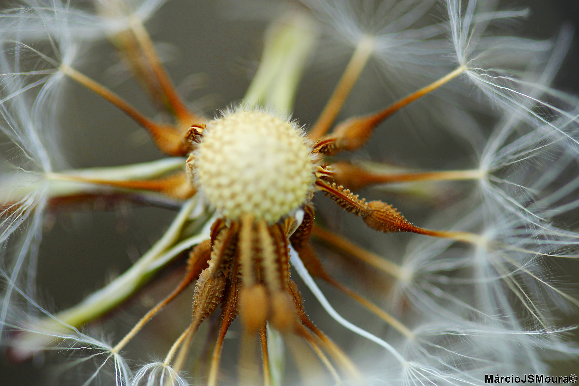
How far does the camera sit from the bumpy yellow dome @ (254, 165), in cm? Roughly is fine.
3
Camera distance of the golden brown stem @ (384, 215), in cm? Roughly is fine.
4
Please tell me the depth of the spot at (181, 116) as seen from the camera. Answer in cm. Roughly is fine.
4
How far is the spot at (258, 221) from where the picture was taken, in cm? Roughly is fine.
3
The bumpy yellow dome @ (254, 165) and the golden brown stem @ (384, 215): distance, in cm? Roughly is fine.
1
How far does the spot at (560, 142) lie from the point of view of this shot, in cm? Roughly is fine.
4
Give me the depth of the spot at (578, 147). Answer in cm. Roughly is fine.
4
Give me the direct distance from the spot at (181, 116) to the spot at (560, 142). Answer in cm. Roughly is fine.
3
